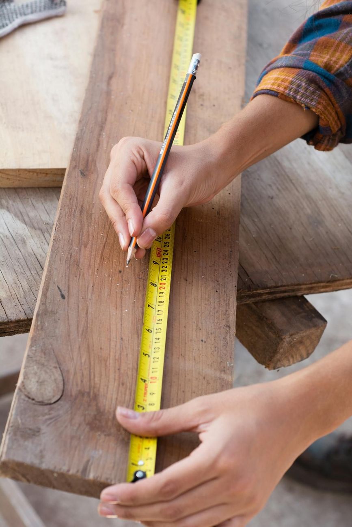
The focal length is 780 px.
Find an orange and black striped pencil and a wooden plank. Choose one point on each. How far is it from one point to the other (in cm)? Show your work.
Orange and black striped pencil: pixel (166, 145), depth ≈ 65.7 cm
Wooden plank: pixel (279, 330), depth ≈ 68.8 cm
Difference across the image ≈ 18.7 cm
Depth difference = 68.8 − 65.7 = 3.1 cm
Distance = √(difference across the image² + depth difference²) = √(18.7² + 3.1²) = 19.0 cm
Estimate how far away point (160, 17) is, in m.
0.905
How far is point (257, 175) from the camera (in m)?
0.795
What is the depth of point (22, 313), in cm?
63.8
